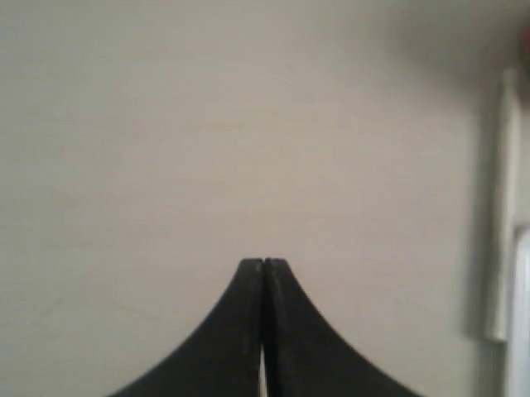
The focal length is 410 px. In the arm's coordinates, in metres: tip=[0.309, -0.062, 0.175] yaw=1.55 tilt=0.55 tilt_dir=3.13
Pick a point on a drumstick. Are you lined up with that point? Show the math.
Drumstick: pixel (501, 208)
Where the gripper would land: (267, 269)
Error right in the picture: about 0.183 m
Error up in the picture: about 0.047 m
Picture right, in the arm's axes = (cos(yaw), sin(yaw)) = (cos(1.55), sin(1.55)) = (0.021, 1.000)
Picture up, in the arm's axes = (-sin(yaw), cos(yaw)) = (-1.000, 0.021)
Move = error right * picture right + error up * picture up = 0.183 * (0.021, 1.000) + 0.047 * (-1.000, 0.021) = (-0.043, 0.184) m
New position = tip + move = (0.309, -0.062) + (-0.043, 0.184) = (0.266, 0.122) m
Distance to move = sqrt((-0.043)^2 + 0.184^2) = 0.189 m
Lined up (within 0.02 m)? 0.189 >= 0.02, so no
